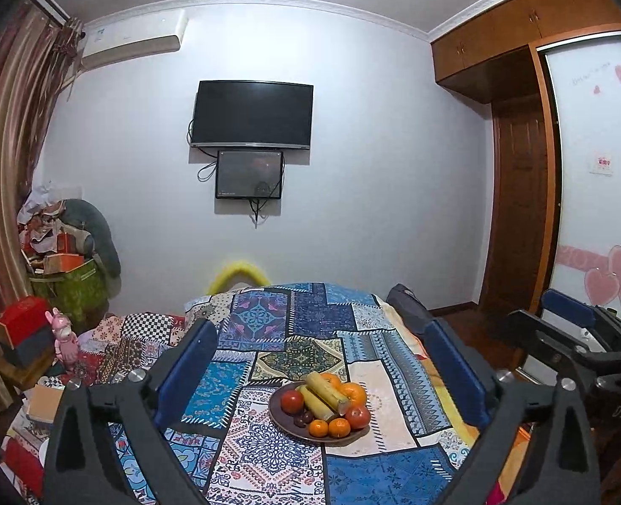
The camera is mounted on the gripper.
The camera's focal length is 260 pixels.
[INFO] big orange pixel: (354, 392)
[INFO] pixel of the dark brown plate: (278, 414)
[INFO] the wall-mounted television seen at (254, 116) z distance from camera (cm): 137
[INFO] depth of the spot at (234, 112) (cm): 134
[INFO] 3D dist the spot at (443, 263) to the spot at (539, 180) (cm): 111
